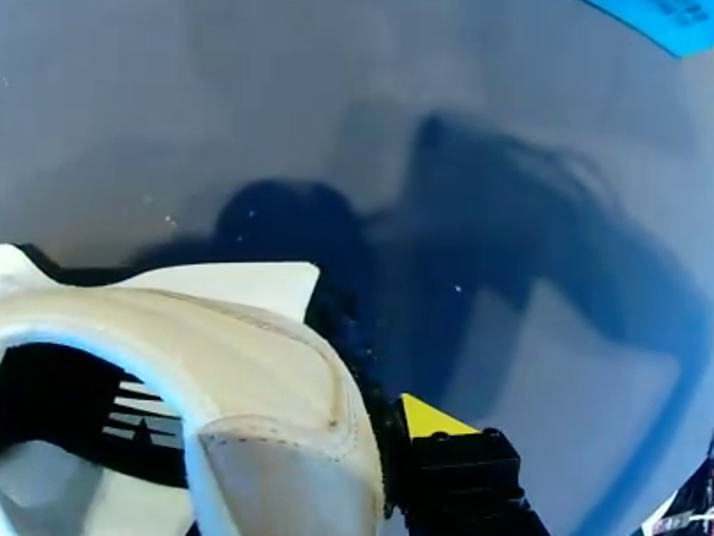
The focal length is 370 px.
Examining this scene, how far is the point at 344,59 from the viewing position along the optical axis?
17.7cm

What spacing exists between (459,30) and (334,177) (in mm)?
131

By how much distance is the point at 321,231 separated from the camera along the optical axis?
0.179 metres

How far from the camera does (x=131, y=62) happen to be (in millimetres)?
146

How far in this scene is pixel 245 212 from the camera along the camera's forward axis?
6.65 inches

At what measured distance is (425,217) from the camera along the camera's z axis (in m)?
0.194

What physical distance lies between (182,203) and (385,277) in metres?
0.107

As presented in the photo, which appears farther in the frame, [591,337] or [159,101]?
[591,337]

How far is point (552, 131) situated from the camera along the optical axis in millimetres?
217

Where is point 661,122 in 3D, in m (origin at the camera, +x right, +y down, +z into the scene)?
(0.312, -0.148, 0.262)

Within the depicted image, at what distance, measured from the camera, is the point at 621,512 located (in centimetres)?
28.6

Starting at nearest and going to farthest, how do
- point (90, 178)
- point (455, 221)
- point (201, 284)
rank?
point (201, 284)
point (90, 178)
point (455, 221)

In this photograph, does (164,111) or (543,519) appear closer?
(164,111)

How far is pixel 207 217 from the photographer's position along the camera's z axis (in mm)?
164

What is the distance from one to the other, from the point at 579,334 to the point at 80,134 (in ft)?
1.105

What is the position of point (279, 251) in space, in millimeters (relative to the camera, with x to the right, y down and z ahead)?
(-37, -8, 174)

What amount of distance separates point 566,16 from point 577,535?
0.498 m

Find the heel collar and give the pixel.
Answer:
[258, 445]
